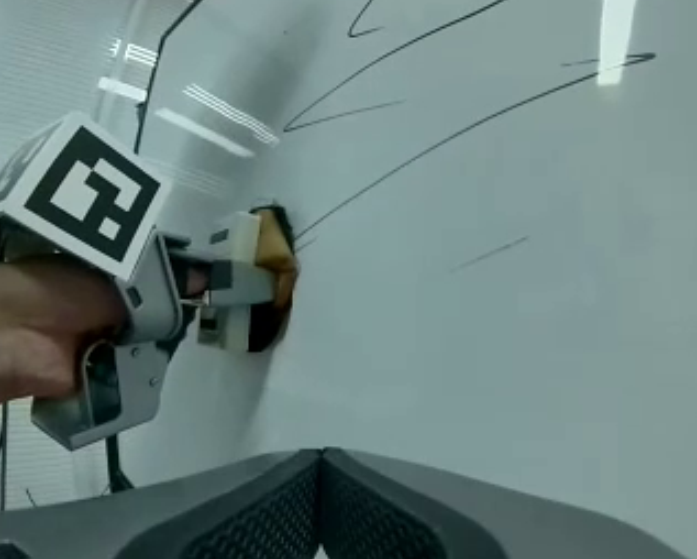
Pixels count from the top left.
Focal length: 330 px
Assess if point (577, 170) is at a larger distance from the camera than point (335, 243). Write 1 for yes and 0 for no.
0
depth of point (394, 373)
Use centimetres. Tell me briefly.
The distance from the camera to point (394, 373) is 20.2 cm.
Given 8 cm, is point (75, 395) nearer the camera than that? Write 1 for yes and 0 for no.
0
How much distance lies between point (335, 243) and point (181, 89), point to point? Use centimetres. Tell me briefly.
Point (335, 243) and point (181, 89) are 43.4 cm apart.
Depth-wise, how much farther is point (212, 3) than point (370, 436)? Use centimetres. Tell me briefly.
Point (212, 3) sits deeper in the scene than point (370, 436), by 23.4 cm.
